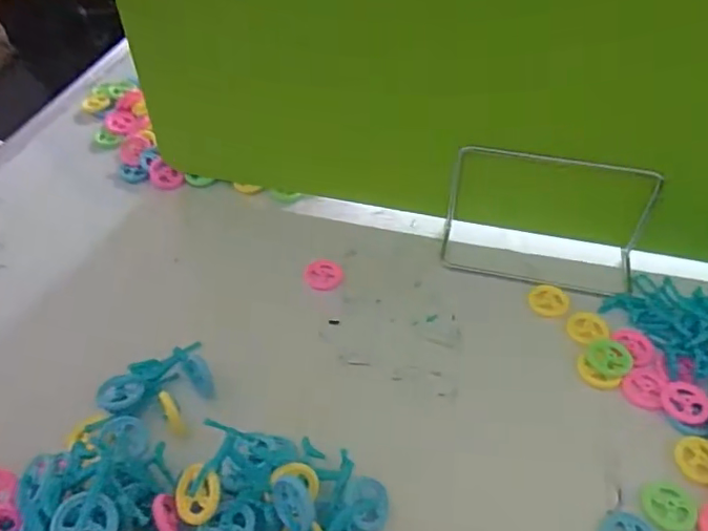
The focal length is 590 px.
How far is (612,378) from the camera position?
0.40 meters

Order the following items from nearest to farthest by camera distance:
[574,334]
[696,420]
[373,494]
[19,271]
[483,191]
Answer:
[373,494] → [696,420] → [574,334] → [19,271] → [483,191]

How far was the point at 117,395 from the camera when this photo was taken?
38.0 cm

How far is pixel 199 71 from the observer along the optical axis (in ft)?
1.59

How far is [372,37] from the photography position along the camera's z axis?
0.50 metres

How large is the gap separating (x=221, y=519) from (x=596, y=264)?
1.112ft

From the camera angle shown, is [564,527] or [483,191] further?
[483,191]

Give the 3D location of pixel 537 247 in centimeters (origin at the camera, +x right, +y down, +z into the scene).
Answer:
(15.0, -1.5, 48.5)

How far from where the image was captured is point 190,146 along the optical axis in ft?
1.71

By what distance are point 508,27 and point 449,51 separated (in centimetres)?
5.7

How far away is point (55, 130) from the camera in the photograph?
0.61 metres

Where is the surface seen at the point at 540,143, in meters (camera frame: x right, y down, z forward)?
(0.166, -0.109, 0.530)

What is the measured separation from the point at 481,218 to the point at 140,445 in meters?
0.35

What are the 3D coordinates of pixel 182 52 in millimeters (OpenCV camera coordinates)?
(-136, -169, 472)

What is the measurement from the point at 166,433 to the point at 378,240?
226 mm

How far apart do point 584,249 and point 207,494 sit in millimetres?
347

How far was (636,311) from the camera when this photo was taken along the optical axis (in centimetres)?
44.0

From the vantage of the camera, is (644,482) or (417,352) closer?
(644,482)

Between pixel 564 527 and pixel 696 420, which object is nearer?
pixel 564 527

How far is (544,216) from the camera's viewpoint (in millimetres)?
550

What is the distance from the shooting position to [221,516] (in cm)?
31.2

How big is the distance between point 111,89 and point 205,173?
0.20 metres

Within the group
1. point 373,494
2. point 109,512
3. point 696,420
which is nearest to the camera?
point 109,512
